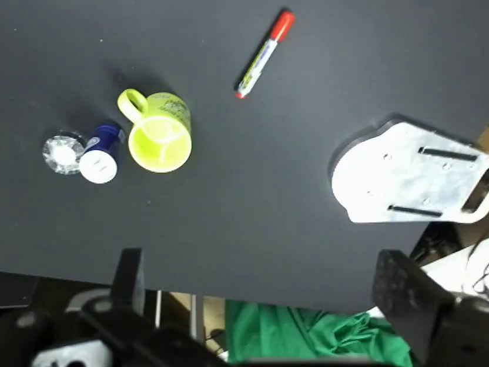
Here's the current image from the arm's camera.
The red cap near (x=287, y=18) has a depth from the camera of 58.8 cm.
The blue can has a width of 4.6 cm.
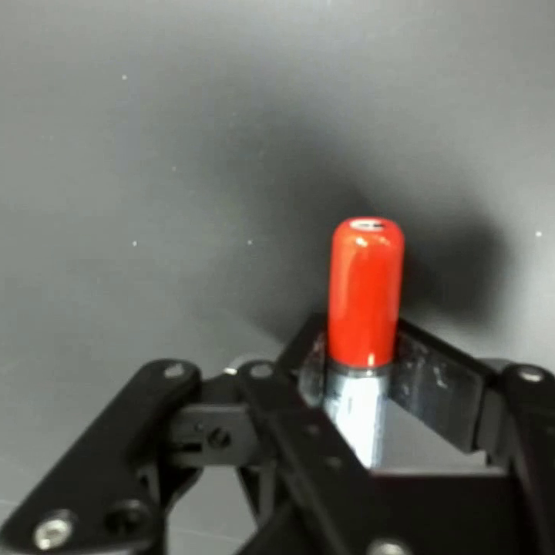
The red cap has a depth from the camera of 13.9 cm.
The red cap has a width of 1.8 cm.
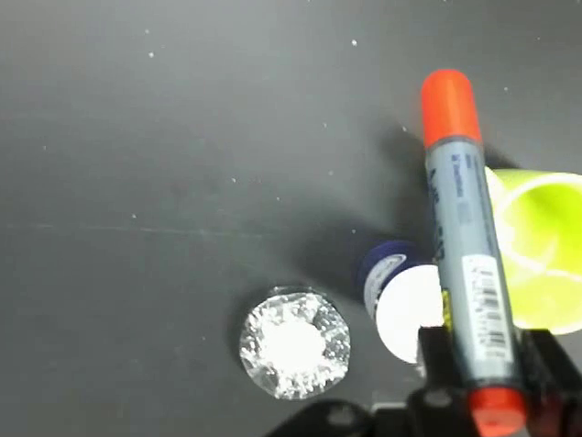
The yellow-green mug has a depth from the camera of 41.8 cm.
